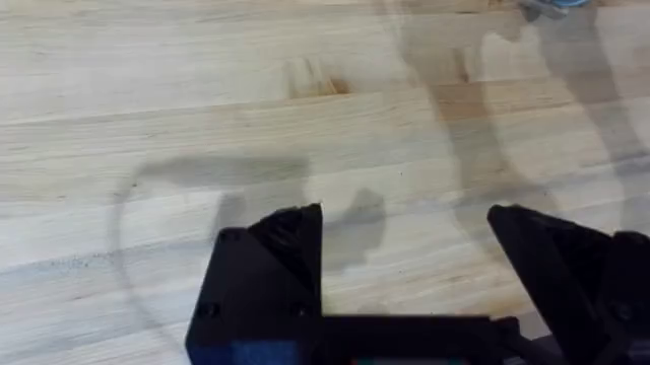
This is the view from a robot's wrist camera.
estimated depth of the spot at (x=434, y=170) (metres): 0.471
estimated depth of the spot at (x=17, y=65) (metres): 0.362
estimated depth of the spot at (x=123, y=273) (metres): 0.385
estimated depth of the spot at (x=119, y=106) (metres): 0.384
